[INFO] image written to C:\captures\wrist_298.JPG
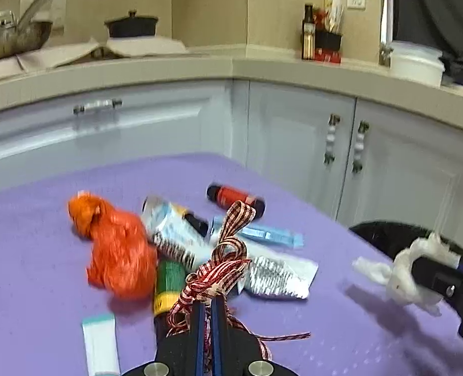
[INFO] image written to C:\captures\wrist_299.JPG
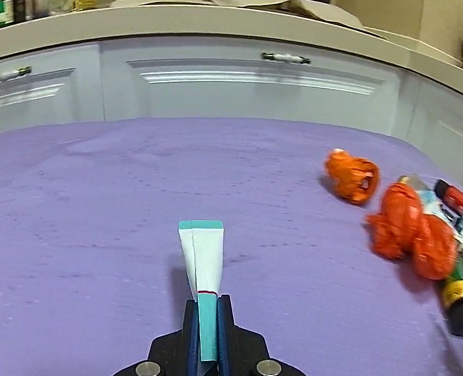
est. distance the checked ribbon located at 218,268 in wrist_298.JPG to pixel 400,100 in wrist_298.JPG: 55 cm
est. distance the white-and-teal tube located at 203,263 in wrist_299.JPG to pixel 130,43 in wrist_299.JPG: 55 cm
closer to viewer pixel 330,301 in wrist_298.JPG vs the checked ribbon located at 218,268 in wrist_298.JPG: the checked ribbon located at 218,268 in wrist_298.JPG
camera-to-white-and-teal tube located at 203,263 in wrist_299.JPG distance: 14 cm
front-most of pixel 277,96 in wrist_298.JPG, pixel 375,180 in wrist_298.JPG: pixel 375,180 in wrist_298.JPG
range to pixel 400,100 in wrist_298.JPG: 52 cm
